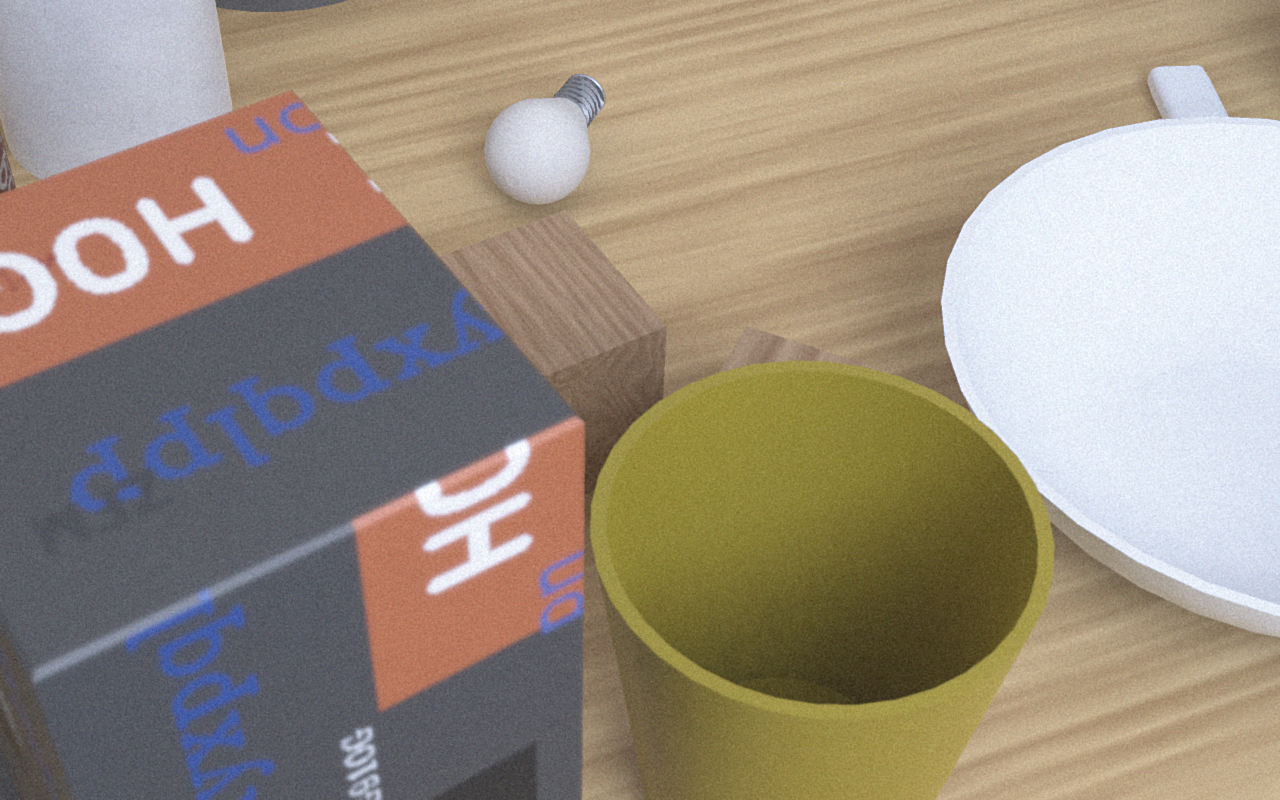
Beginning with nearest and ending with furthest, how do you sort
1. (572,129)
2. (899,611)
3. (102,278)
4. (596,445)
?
(102,278) → (899,611) → (596,445) → (572,129)

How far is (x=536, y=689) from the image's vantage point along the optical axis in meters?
0.258

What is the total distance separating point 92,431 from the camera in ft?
0.724

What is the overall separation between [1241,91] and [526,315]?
27.8 centimetres

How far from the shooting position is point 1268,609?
15.53 inches

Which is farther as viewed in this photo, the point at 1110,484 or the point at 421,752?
the point at 1110,484

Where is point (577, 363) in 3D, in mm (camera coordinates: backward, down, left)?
(-438, -9, 15)

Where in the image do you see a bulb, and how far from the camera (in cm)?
(544, 142), 52.9 cm

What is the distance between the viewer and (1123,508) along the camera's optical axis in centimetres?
47.0

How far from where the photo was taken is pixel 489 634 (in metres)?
0.242

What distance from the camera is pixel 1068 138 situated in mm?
580

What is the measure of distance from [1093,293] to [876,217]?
73 millimetres

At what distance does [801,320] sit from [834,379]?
14.4 cm

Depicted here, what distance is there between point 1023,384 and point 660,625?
137 mm

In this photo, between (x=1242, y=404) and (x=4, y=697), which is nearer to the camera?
(x=4, y=697)

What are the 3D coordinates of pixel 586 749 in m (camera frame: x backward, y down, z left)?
(-0.423, 0.079, 0.012)

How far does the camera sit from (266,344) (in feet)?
0.759

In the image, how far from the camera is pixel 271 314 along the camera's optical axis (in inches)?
9.26
